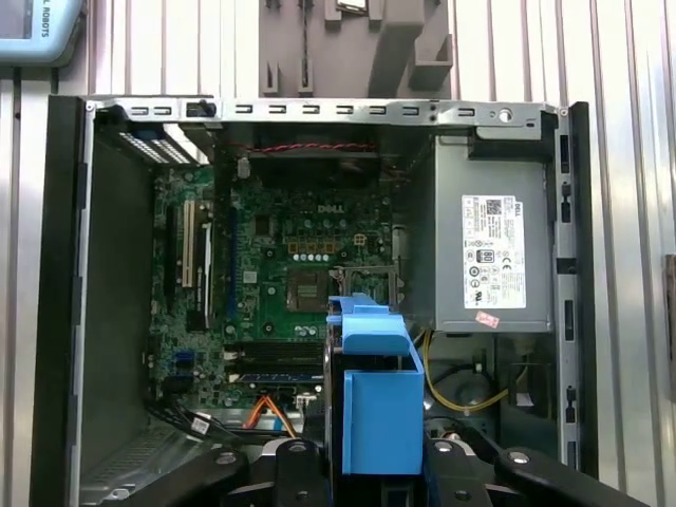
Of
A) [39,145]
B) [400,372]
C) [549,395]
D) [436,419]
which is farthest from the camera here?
[39,145]

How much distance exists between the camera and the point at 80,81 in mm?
454

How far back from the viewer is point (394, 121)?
0.278 m

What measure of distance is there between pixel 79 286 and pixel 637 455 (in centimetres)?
54.6

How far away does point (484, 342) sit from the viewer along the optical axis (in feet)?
1.423

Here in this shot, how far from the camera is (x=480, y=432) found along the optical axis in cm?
41.3

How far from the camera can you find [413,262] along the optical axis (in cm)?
36.0

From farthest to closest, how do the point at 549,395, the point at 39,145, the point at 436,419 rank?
the point at 39,145
the point at 436,419
the point at 549,395

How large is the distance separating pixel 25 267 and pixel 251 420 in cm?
29.5

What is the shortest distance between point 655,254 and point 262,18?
499 mm

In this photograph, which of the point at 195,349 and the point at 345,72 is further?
the point at 345,72

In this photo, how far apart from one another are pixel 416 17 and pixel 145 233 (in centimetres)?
30.9

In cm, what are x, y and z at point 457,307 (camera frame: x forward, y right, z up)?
(28.4, 8.3, -3.4)

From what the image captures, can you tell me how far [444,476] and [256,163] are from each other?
0.251m

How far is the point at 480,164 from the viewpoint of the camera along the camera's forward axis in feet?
0.955

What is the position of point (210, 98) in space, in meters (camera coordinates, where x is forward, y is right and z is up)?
(0.276, -0.082, 0.105)

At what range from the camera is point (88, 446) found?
0.918 ft

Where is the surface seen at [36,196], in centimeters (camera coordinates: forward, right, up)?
(44.4, -32.1, 6.6)

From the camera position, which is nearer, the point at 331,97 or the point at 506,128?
the point at 506,128

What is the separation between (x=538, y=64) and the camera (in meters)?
0.463

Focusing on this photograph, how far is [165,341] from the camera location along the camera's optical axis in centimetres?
41.8

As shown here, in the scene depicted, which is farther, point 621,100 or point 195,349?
point 621,100

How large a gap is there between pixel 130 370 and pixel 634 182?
1.799 feet
